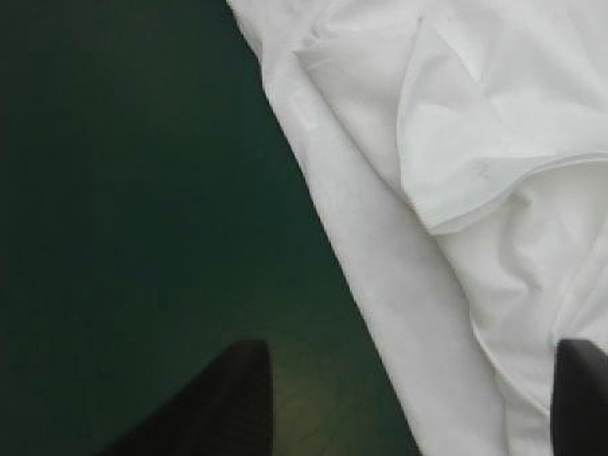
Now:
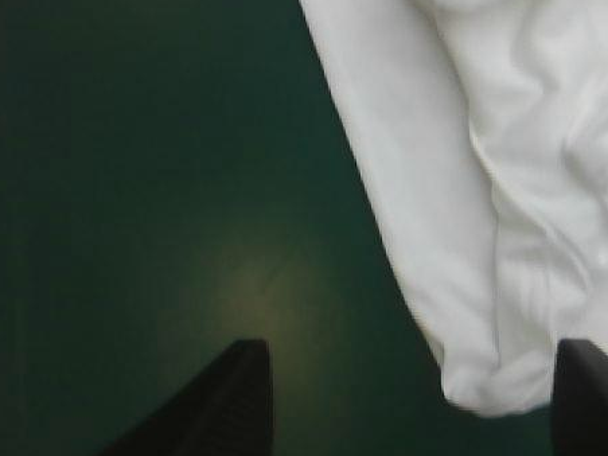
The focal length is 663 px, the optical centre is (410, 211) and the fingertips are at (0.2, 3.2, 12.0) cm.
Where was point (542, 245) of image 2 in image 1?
[543, 425]
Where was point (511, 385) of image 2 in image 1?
out of view
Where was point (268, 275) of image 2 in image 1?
out of view
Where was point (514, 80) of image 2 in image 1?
[503, 281]
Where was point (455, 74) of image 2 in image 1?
[453, 273]
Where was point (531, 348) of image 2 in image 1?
out of view
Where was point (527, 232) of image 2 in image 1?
[530, 413]
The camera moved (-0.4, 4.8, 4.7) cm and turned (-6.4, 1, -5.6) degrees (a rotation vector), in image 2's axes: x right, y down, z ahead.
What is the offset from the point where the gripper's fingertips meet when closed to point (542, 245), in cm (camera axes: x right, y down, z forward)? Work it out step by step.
Match in image 1: (543, 425)
Lens distortion: small
Corrected for the turn = (543, 425) rotated by (6.4, -1, 5.6) degrees = (510, 356)
Disparity in y = 356 − 245 = 111 px
Pixels from centre = 356 − 211 = 145 px
Depth = (focal length × move down − pixels from centre × move ahead) / disparity = (663 × 4.8 − 145 × 4.7) / 111 = (3182.4 − 681.5) / 111 = 2500.9 / 111 = 22.5 cm
Right of the camera = (x − centre x) × depth / focal length = (542 − 410) × 22.5 / 663 = 4.5 cm
Down from the camera = (y − centre y) × depth / focal length = (245 − 211) × 22.5 / 663 = 1.2 cm
Offset = (right, down, depth) − fingertips = (4.5, 1.2, 22.5) − (0.2, 3.2, 12.0) = (4.3, -2.0, 10.5) cm
If I closed now, would that point be between the fingertips? no
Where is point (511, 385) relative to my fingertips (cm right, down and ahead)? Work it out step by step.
Match in image 1: out of view, so can't triangulate
Depth ≈ 23.5 cm
Right of the camera = (x − centre x) × depth / focal length = (511 − 410) × 23.5 / 663 = 3.6 cm
Down from the camera = (y − centre y) × depth / focal length = (385 − 211) × 23.5 / 663 = 6.2 cm
Offset = (right, down, depth) − fingertips = (3.6, 6.2, 23.5) − (0.2, 3.2, 12.0) = (3.4, 3.0, 11.5) cm
If I closed now, would that point be between the fingertips? no
